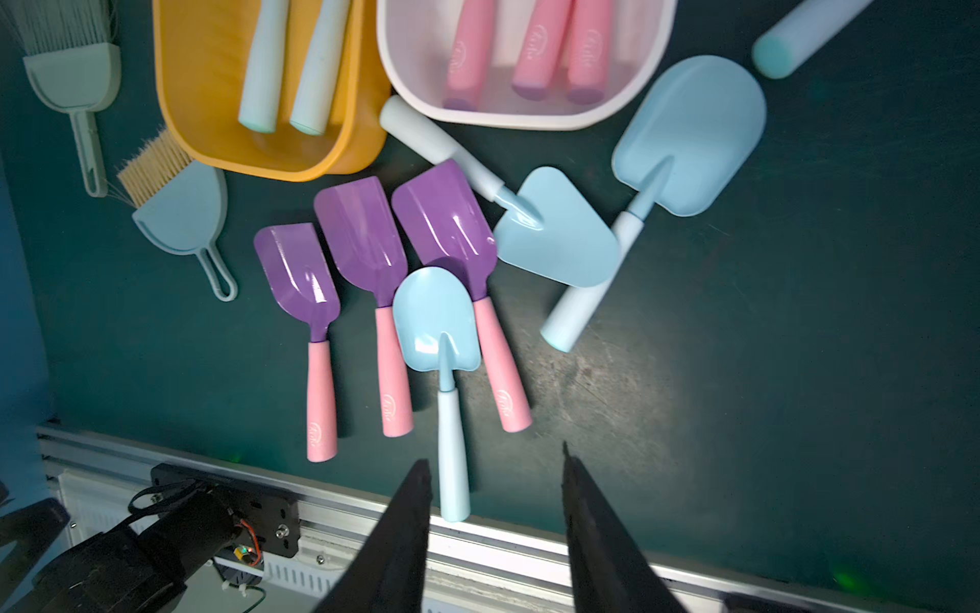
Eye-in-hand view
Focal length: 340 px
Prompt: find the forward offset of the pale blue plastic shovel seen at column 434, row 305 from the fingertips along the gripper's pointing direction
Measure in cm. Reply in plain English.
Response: Only counting the approach direction, the pale blue plastic shovel seen at column 434, row 305 is forward of the fingertip plane by 18.4 cm.

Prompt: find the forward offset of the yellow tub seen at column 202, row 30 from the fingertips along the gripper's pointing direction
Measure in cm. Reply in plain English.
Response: Only counting the approach direction, the yellow tub seen at column 202, row 30 is forward of the fingertip plane by 25.6 cm.

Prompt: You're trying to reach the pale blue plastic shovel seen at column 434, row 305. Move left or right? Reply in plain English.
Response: To line up with the pale blue plastic shovel seen at column 434, row 305, the gripper must shift left.

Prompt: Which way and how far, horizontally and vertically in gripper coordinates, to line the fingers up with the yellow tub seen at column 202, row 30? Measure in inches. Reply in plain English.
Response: To line the gripper up with the yellow tub seen at column 202, row 30 in its own frame, it should move 8.9 in left and 5.4 in up.

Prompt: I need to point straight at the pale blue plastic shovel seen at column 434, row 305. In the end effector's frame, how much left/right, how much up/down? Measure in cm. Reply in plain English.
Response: The in-plane displacement from the gripper axis to the pale blue plastic shovel seen at column 434, row 305 amounts to 4.8 cm left and 4.8 cm down.

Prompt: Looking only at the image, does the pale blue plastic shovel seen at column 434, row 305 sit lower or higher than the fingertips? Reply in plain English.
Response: The pale blue plastic shovel seen at column 434, row 305 is higher in the image.

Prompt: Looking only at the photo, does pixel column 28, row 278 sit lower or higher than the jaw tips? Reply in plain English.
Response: Pixel column 28, row 278 is higher in the photo.

